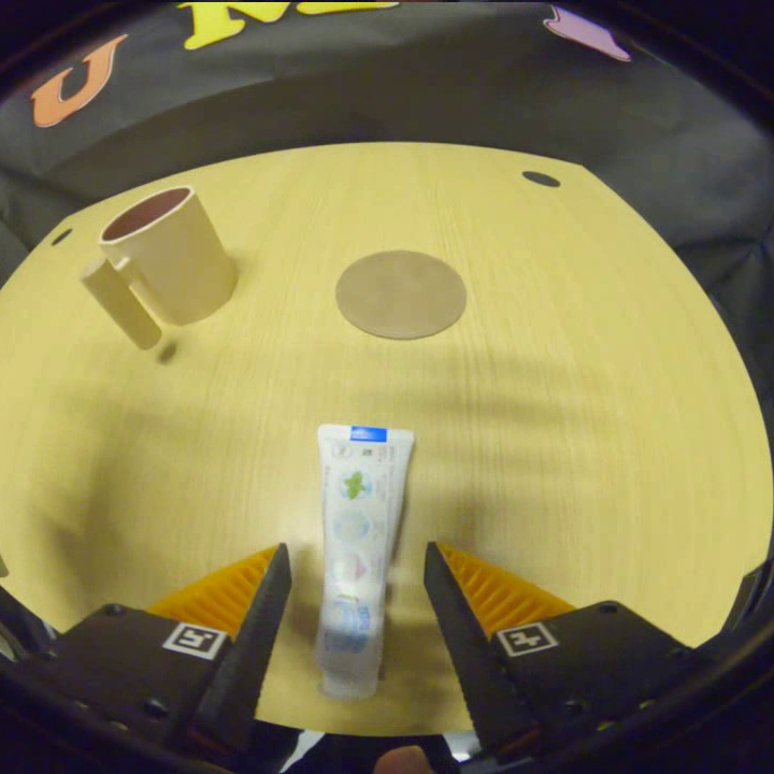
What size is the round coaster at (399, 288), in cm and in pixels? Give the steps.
Real size: about 9.1 cm
Opposite edges: (335, 295), (466, 295)
Size in the image = 466 - 335 = 131 px
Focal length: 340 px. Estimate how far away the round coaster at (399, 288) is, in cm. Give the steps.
Depth = focal length * real size / size in the image = 340 * 9.1 / 131 = 23.6 cm
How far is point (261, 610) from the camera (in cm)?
8.7
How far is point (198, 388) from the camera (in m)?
0.201
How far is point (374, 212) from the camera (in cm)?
27.8
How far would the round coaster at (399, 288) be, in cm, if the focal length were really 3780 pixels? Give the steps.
Depth = focal length * real size / size in the image = 3780 * 9.1 / 131 = 262.6 cm
